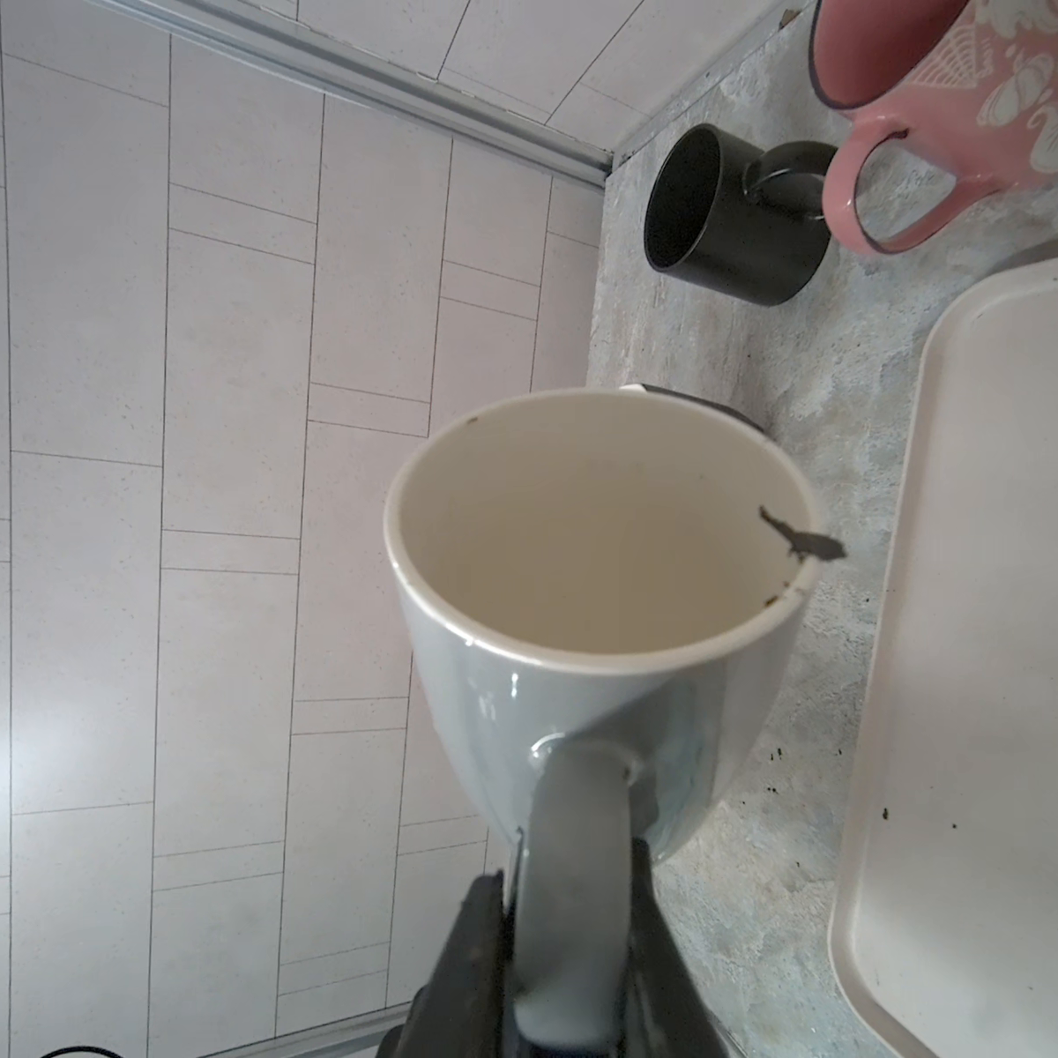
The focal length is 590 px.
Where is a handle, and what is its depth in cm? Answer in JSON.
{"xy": [793, 160], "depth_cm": 33.4}
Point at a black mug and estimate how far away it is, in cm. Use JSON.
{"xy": [734, 229], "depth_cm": 37.3}
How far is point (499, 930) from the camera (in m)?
0.082
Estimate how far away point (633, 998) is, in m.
0.073
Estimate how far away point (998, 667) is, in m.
0.295
